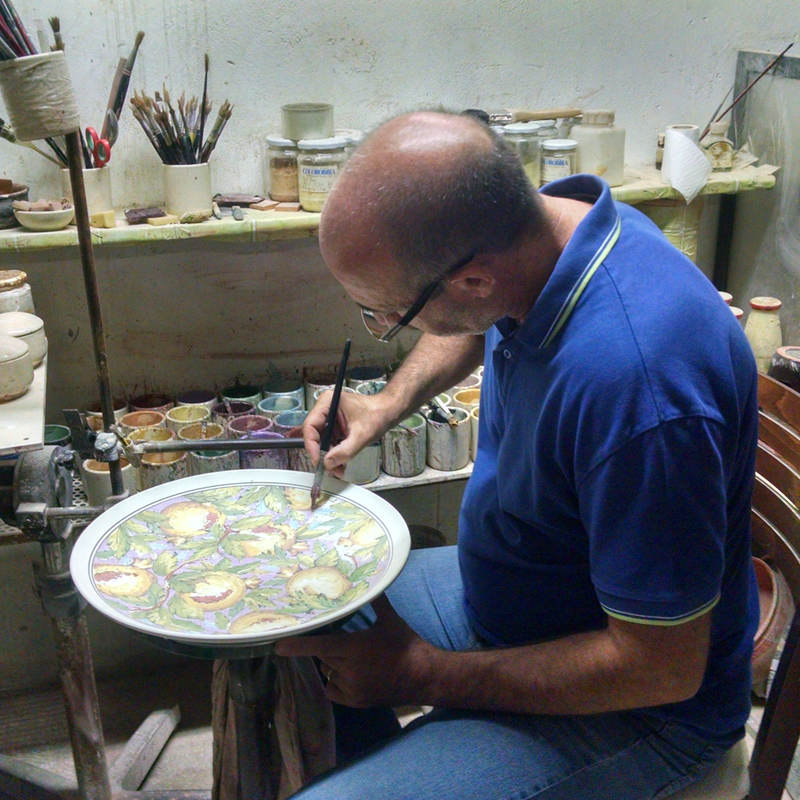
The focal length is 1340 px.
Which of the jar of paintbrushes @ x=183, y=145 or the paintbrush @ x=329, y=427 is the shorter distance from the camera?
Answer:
the paintbrush
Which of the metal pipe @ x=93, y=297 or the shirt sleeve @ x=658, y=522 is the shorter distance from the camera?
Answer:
the shirt sleeve
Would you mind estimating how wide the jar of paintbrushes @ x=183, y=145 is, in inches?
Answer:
about 3.6 inches
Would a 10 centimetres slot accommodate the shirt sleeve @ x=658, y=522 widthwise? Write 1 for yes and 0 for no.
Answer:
0
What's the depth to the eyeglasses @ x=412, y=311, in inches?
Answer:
about 53.2 inches
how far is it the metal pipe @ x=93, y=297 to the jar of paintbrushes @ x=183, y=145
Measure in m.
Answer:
about 0.429 metres
